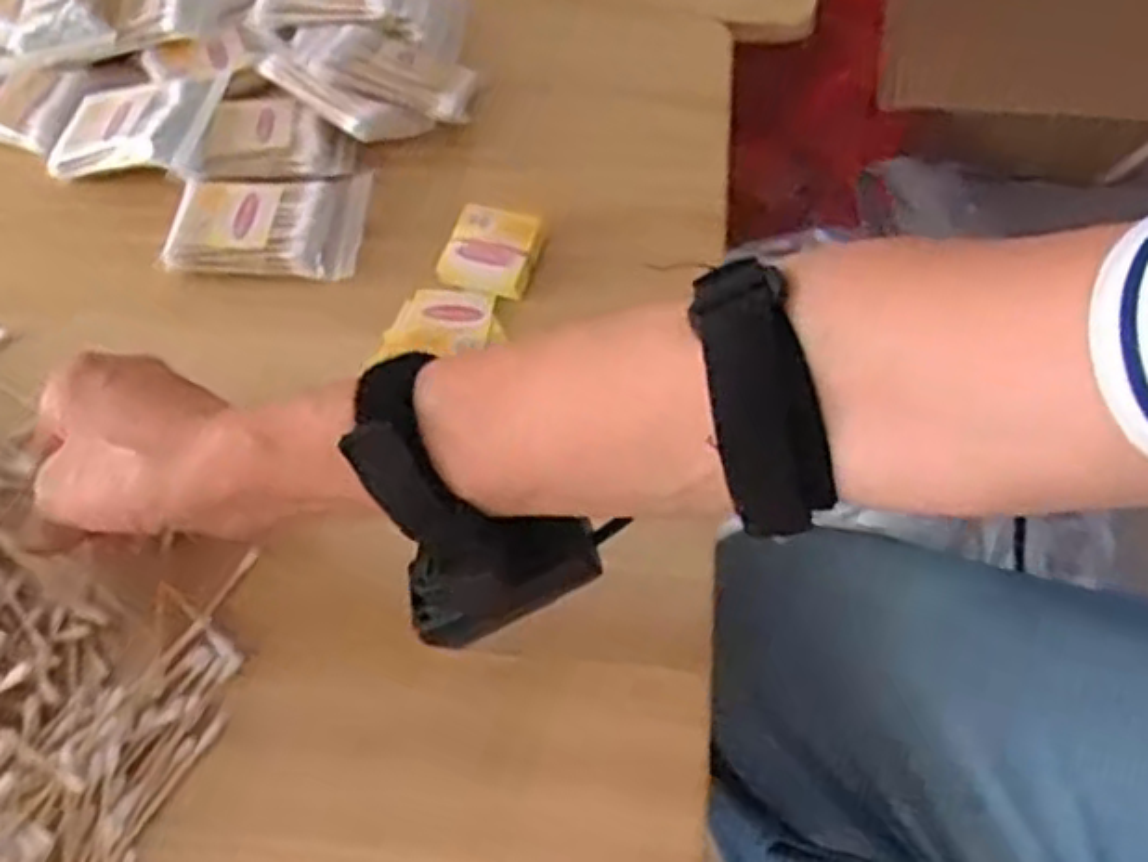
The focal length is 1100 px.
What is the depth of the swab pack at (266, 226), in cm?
55.1
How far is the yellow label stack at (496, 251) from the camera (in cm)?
54.1
